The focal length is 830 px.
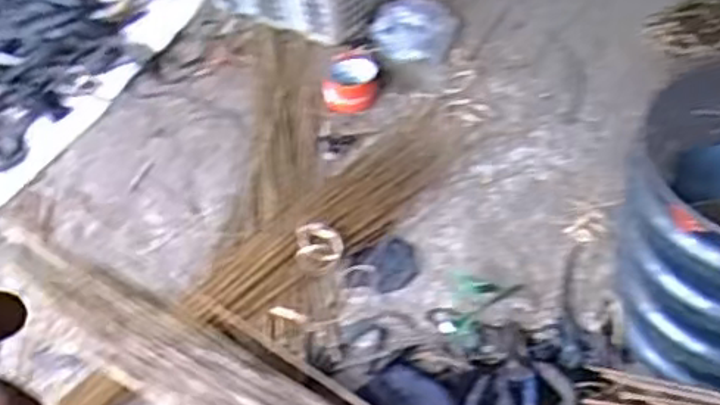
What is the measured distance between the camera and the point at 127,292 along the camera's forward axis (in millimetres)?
1040

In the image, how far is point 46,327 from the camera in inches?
41.12

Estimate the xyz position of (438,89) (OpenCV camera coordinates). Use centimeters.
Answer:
(11.9, -17.3, 126.7)

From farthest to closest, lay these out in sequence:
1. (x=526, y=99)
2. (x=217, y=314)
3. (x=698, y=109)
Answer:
(x=526, y=99), (x=217, y=314), (x=698, y=109)

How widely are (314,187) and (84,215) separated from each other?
12.95 inches

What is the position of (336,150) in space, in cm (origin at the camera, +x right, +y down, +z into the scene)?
(-3.4, -7.4, 119.9)

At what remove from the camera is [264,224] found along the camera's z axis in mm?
1123

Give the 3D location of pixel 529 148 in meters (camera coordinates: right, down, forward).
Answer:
(0.234, -0.075, 1.156)

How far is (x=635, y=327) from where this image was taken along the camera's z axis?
856 millimetres

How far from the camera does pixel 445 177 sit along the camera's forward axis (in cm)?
114.4

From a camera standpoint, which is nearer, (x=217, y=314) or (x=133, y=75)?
(x=217, y=314)

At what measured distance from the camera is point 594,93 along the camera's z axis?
1.214m

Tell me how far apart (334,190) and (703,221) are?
0.551m

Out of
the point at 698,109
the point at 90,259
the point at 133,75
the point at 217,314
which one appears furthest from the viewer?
the point at 133,75

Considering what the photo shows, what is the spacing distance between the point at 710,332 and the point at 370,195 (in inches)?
19.02

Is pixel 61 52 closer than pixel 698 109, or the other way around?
pixel 698 109

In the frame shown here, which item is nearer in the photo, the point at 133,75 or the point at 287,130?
the point at 287,130

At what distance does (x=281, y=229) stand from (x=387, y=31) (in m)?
0.416

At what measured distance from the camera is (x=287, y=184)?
1171mm

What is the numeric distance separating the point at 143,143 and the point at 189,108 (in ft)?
0.334

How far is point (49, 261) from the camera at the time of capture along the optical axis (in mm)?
1115

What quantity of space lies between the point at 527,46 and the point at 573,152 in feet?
0.842

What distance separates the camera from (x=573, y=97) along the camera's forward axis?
1215mm
